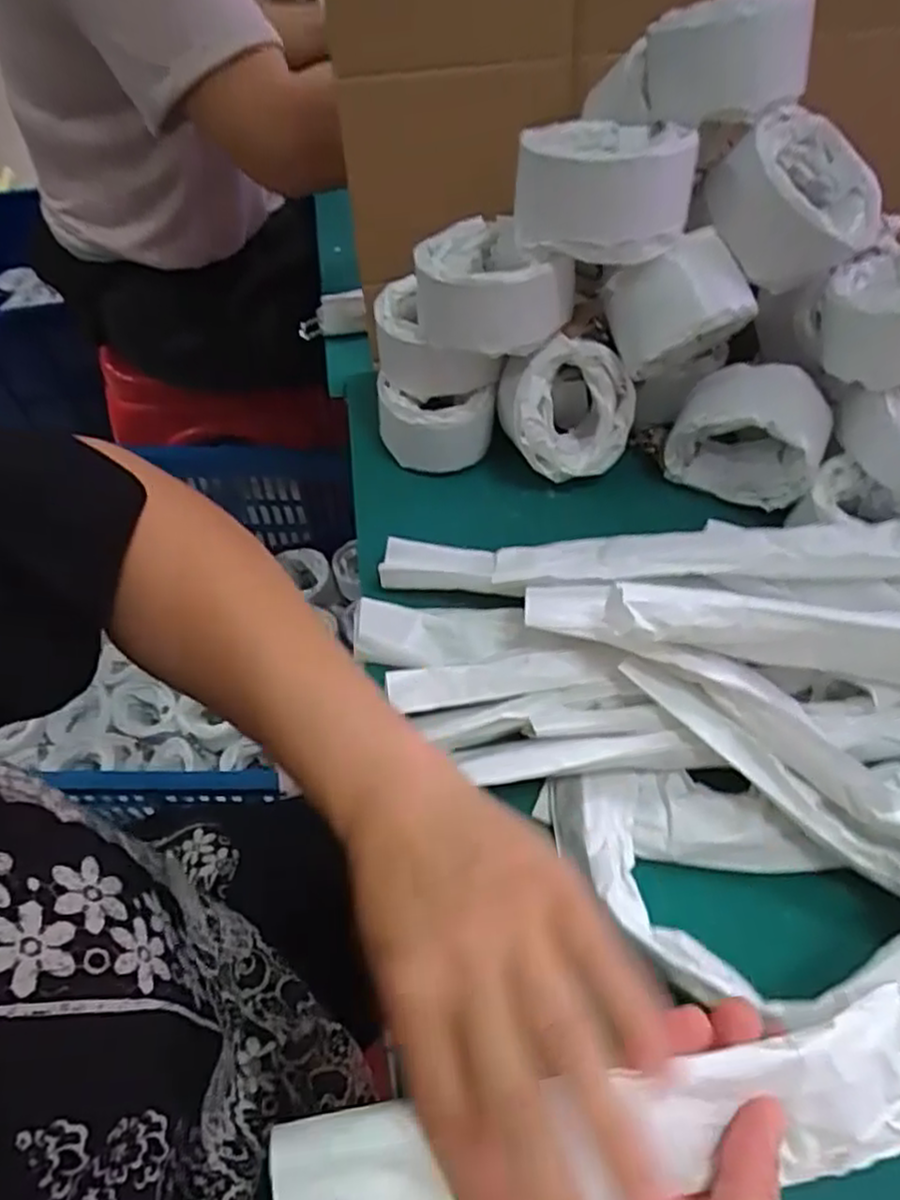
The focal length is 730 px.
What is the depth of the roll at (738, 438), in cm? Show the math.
Edge pixels: (667, 437), (830, 437)
Physical size ≈ 11.4 cm
Size in pixels = 830 - 667 = 163 px
Depth = focal length × physical size / size in pixels = 730 × 11.4 / 163 = 51.1 cm
